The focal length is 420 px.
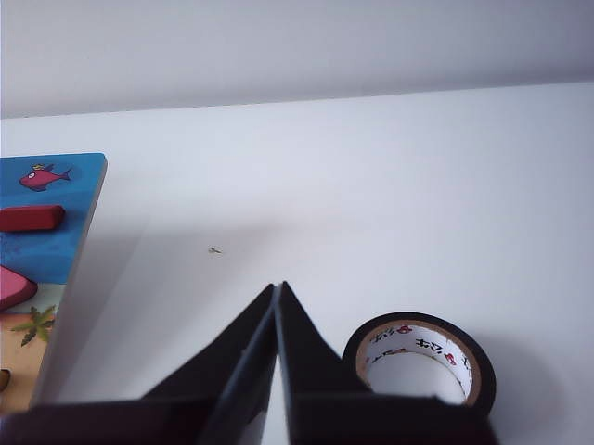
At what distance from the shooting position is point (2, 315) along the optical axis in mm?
210

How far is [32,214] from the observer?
23.1 centimetres

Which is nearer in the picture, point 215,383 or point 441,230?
point 215,383

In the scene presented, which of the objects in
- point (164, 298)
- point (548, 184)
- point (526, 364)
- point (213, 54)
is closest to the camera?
point (526, 364)

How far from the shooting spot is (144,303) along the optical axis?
0.822ft

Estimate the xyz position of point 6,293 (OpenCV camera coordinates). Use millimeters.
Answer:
(-147, 36, 210)

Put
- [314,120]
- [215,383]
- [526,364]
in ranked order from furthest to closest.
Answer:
1. [314,120]
2. [526,364]
3. [215,383]

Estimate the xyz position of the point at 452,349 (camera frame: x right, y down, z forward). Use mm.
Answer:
(70, 59, 197)

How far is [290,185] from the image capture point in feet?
1.150

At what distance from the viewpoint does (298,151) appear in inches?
15.80

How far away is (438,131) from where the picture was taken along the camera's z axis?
1.383 ft

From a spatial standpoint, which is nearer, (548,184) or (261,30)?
(548,184)

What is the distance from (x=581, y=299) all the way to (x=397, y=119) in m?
0.270

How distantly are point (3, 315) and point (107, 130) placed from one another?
1.012 ft

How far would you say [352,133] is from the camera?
1.406 feet

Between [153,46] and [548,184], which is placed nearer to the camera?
[548,184]

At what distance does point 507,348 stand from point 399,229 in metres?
0.107

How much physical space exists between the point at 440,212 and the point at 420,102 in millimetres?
227

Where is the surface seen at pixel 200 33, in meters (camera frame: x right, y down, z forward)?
(-0.117, -0.217, 0.490)

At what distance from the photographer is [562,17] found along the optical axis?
1.621 ft

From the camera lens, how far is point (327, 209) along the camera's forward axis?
321 mm

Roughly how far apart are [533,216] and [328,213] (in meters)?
0.144

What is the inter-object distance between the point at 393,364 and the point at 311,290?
66mm
